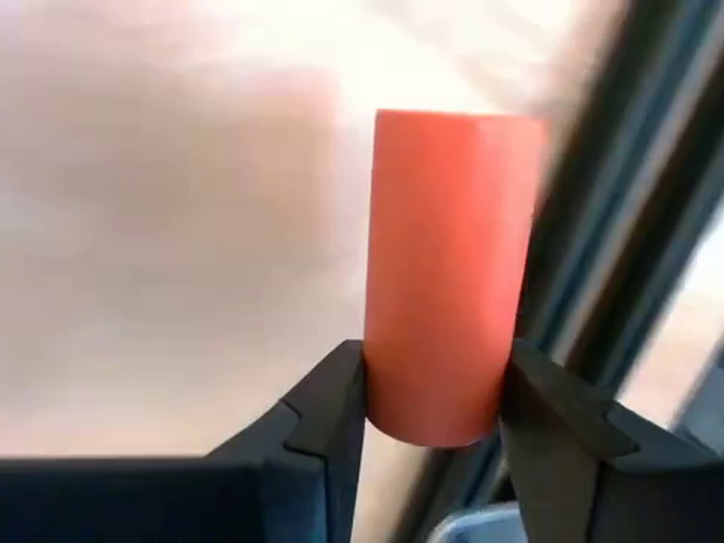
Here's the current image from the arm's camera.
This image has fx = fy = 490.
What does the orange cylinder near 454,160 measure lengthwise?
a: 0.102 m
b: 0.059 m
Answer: b
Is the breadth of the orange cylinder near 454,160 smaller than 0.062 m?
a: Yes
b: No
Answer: a
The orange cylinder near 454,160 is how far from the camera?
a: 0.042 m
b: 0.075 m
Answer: b
